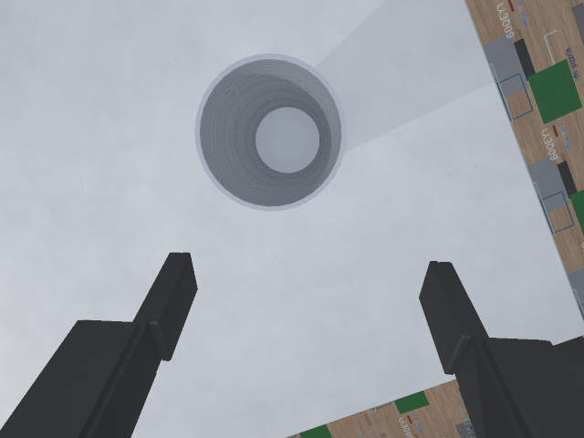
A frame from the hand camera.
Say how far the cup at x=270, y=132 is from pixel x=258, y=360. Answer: Around 228 millimetres
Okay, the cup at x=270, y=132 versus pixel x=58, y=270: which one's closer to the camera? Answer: The cup at x=270, y=132
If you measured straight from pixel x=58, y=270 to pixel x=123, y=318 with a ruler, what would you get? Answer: Around 82 millimetres
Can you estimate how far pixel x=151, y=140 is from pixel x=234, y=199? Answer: Around 156 millimetres
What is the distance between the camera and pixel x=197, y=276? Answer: Around 339 millimetres
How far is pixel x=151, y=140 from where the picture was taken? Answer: Around 316 millimetres
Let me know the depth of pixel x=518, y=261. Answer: Around 308 millimetres
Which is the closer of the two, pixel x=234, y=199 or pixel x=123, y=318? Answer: Pixel x=234, y=199
